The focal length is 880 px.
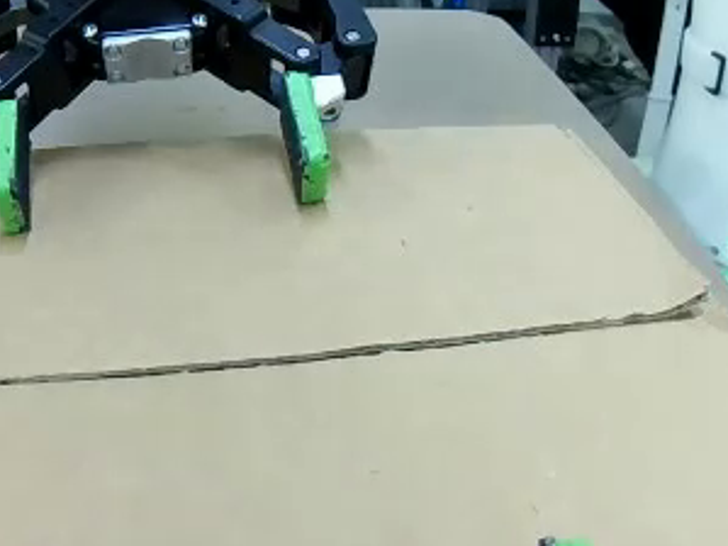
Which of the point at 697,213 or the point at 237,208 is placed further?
the point at 697,213

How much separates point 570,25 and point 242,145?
4.919ft

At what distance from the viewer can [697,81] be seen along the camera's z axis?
66.6cm

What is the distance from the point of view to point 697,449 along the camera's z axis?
0.640 feet

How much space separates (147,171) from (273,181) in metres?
0.044

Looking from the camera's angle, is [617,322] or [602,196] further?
[602,196]

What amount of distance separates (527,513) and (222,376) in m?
0.079

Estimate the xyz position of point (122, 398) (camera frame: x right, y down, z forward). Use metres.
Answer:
(-0.056, 0.029, 0.200)

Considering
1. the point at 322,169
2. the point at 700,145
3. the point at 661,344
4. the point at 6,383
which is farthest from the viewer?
the point at 700,145

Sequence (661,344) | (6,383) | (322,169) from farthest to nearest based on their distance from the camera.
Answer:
(322,169)
(661,344)
(6,383)

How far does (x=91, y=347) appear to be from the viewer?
0.215 meters

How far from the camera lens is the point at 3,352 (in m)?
0.211

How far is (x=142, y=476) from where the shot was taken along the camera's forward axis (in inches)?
7.10

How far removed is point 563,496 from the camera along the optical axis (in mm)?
183

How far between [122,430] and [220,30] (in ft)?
0.504

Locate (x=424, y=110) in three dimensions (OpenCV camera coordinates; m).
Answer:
(0.043, -0.109, 0.592)

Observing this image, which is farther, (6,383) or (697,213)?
(697,213)

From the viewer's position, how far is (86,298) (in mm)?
232

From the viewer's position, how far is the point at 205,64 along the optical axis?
0.305 metres

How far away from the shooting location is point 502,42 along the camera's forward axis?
722 mm

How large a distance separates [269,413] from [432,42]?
1.815ft

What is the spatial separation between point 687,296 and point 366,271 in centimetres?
9.4

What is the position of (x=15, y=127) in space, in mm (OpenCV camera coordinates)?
(-106, -46, 255)
